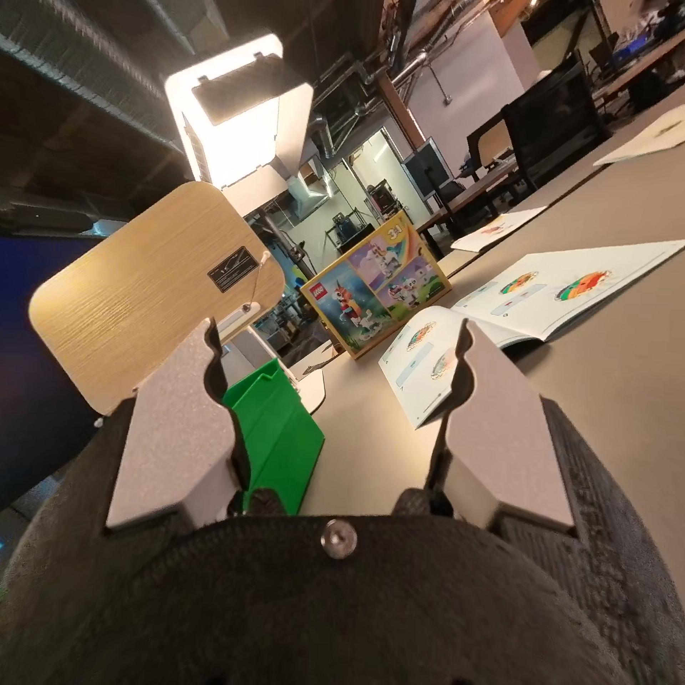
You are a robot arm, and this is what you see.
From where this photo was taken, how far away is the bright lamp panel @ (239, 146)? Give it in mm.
I'd estimate 534 millimeters.
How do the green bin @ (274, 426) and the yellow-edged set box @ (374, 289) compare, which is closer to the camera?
The green bin is in front.
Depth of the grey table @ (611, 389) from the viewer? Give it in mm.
156 millimeters, roughly.
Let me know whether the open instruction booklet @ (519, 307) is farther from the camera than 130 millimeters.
yes
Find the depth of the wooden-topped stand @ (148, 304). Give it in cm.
Estimated at 42.8 centimeters.
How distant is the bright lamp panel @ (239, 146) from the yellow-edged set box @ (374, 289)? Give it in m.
About 0.382 meters apart.
